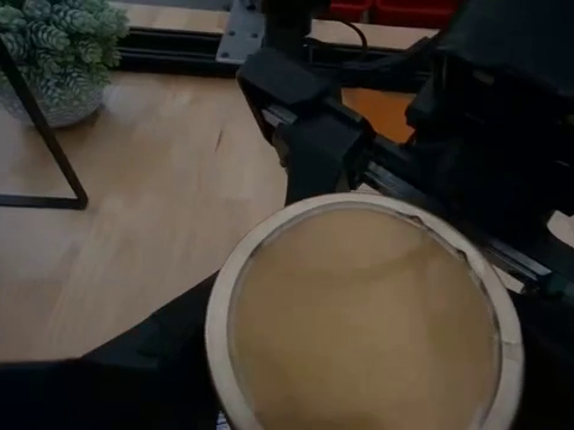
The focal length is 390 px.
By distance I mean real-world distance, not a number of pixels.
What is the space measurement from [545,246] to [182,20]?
55.4cm

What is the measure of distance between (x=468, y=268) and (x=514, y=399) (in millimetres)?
24

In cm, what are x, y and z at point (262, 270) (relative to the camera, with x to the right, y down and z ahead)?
(-0.5, 1.2, 8.1)

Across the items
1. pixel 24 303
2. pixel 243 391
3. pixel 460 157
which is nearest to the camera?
pixel 243 391

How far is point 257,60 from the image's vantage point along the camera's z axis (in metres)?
0.14

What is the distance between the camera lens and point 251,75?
13.4 centimetres

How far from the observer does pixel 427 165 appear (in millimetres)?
128

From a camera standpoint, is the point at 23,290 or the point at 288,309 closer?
the point at 288,309

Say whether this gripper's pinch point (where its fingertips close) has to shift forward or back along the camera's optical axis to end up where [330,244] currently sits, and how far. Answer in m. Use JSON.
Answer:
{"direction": "back", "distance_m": 0.025}

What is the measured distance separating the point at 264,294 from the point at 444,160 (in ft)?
0.25

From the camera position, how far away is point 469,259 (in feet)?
0.25

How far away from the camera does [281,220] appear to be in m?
0.09

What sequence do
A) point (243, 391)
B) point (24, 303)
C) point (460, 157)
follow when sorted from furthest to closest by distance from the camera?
point (24, 303), point (460, 157), point (243, 391)

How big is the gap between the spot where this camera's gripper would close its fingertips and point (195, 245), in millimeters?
229

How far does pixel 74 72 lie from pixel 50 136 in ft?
0.33

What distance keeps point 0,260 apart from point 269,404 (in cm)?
31.8

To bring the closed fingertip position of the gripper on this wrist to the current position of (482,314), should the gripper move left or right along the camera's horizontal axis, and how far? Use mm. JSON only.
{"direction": "right", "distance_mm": 19}

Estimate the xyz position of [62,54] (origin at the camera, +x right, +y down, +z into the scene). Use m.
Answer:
(-0.188, -0.135, 0.338)

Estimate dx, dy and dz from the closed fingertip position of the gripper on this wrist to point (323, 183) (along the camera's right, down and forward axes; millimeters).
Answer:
(-6, -30, 19)

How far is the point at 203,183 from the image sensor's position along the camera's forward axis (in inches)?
14.32

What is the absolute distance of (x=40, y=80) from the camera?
344mm

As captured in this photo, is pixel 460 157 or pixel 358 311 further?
pixel 460 157

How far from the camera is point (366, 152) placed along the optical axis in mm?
134

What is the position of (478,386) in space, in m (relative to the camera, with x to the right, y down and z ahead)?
(0.033, 0.030, 0.065)

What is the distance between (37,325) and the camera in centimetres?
27.3

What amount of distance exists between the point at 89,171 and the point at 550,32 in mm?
378
